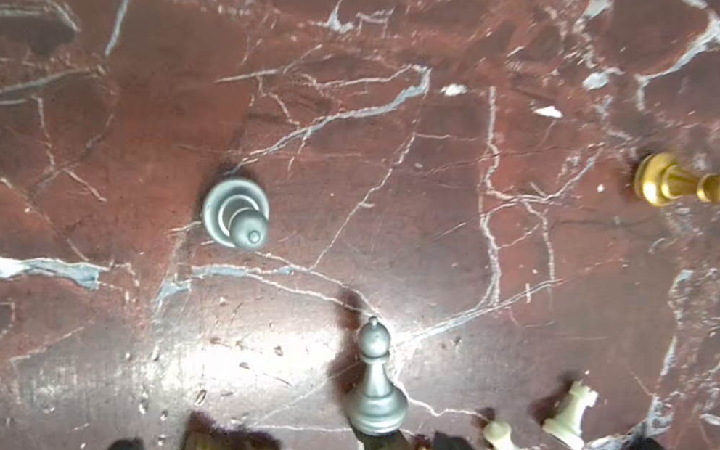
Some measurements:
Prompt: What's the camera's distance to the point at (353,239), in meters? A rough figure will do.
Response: Close to 0.21 m.

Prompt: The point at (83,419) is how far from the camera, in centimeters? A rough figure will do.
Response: Maybe 18 cm.

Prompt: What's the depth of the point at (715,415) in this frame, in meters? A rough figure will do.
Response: 0.32 m or so.

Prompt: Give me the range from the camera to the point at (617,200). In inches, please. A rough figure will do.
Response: I'd estimate 10 in.

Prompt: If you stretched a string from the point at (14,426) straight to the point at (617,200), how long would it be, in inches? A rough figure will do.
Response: ~11 in

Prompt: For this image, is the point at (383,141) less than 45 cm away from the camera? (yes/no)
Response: yes

